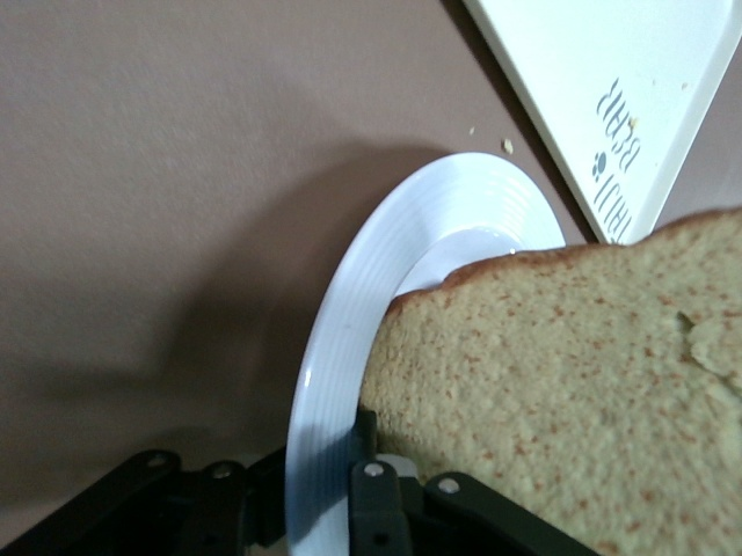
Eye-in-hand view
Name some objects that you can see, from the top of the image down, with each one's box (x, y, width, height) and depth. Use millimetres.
white tray: [465, 0, 277, 243], 294 mm
bread slice: [361, 210, 381, 346], 121 mm

